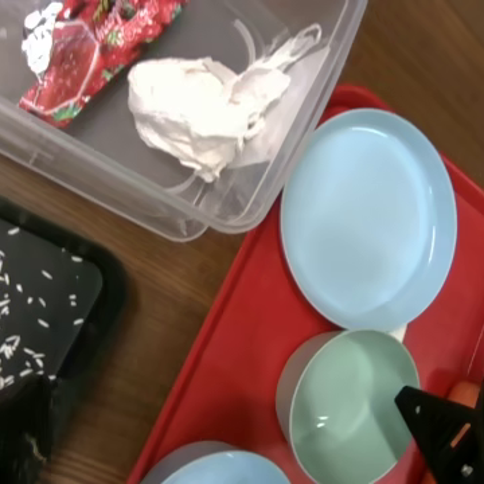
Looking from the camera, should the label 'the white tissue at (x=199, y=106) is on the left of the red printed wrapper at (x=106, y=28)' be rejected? Yes
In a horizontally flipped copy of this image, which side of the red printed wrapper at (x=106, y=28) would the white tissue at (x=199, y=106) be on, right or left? Left
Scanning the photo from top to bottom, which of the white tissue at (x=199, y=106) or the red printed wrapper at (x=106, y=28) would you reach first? The red printed wrapper
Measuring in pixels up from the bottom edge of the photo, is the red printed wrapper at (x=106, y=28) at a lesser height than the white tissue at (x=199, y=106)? No
